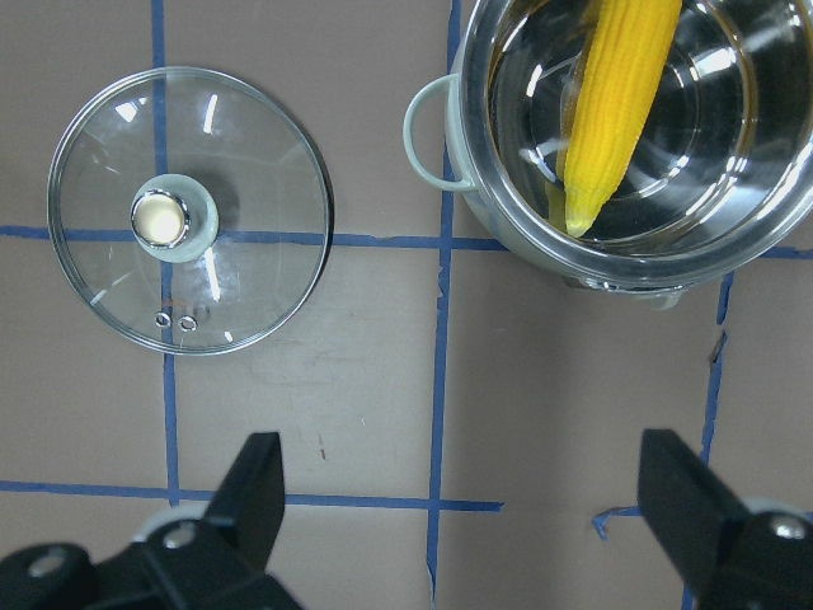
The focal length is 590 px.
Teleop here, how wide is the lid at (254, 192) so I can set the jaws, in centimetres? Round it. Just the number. 24
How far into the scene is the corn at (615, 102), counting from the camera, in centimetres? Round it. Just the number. 40
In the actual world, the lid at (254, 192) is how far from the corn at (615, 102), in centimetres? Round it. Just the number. 29
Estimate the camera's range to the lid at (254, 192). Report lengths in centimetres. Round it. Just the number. 50
